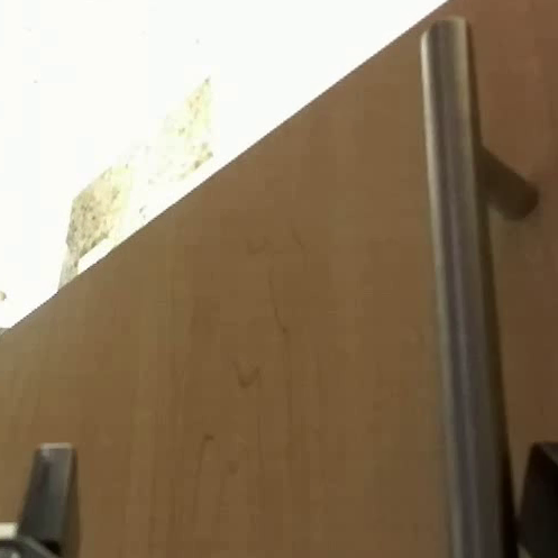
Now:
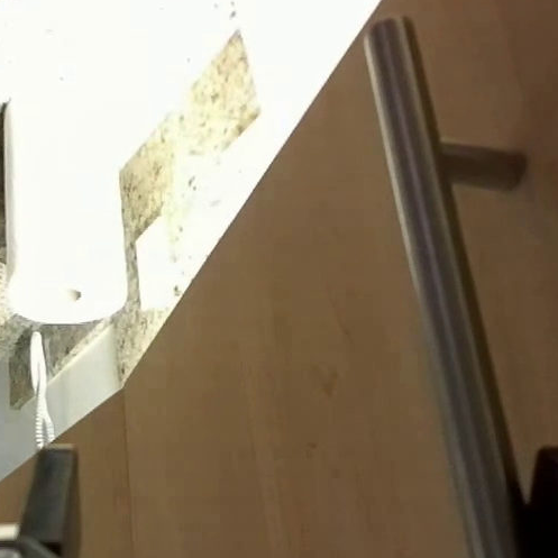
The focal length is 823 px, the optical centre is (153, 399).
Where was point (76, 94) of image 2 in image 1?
[47, 101]
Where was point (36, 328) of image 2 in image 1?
out of view
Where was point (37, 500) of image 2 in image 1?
on the gripper
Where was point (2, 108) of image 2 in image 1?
out of view
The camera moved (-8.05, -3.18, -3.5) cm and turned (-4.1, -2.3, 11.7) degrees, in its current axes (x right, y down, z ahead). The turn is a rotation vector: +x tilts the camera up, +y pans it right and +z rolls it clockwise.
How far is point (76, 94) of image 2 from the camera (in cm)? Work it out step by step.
In image 1: (47, 101)
Lens distortion: small
With the camera's turn undone = (47, 101) rotated by (4.1, 2.3, -11.7) degrees = (12, 60)
Disparity in x = 12 - 76 = -64 px
Pixels from centre = 12 - 153 = -141 px
Depth = (focal length * move right - pixels from centre * move ahead) / disparity = (823 * (-8.05) - (-141) * (-3.5)) / (-64) = (-6625.15 - 493.5) / (-64) = -7118.65 / (-64) = 111.2 cm
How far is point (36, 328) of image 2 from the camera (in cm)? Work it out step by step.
In image 1: out of view, so can't triangulate
Depth ≈ 152.8 cm
